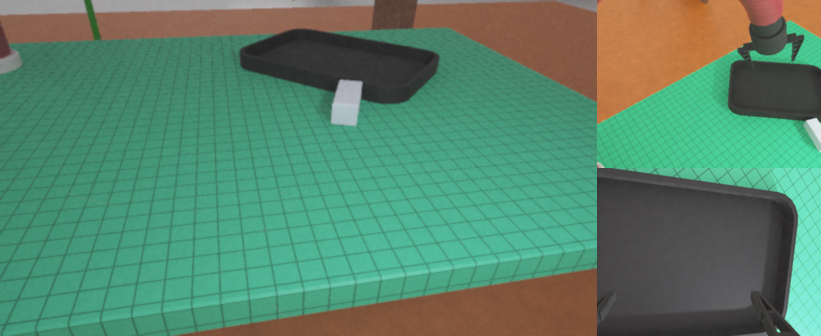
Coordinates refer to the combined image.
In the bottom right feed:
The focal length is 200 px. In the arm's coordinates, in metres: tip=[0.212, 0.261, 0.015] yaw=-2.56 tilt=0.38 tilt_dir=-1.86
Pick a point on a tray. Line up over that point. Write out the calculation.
Tray: at (667, 257)
Going straight down, the gripper lands at: (664, 263)
Offset right in the image ≈ 0.005 m
Offset up in the image ≈ 0.006 m
Image right, in the arm's axes = (cos(yaw), sin(yaw)) = (cos(-2.56), sin(-2.56)) = (-0.836, -0.549)
Image up, in the arm's axes = (-sin(yaw), cos(yaw)) = (0.549, -0.836)
Move = offset right × image right + offset up × image up = 0.005 × (-0.836, -0.549) + 0.006 × (0.549, -0.836) = (-0.001, -0.008) m
Goal = tip + move = (0.212, 0.261) + (-0.001, -0.008) = (0.211, 0.253) m
Length of the move = √((-0.001)² + (-0.008)²) = 0.008 m
Lined up already (within 0.02 m)? 0.008 < 0.02, so yes
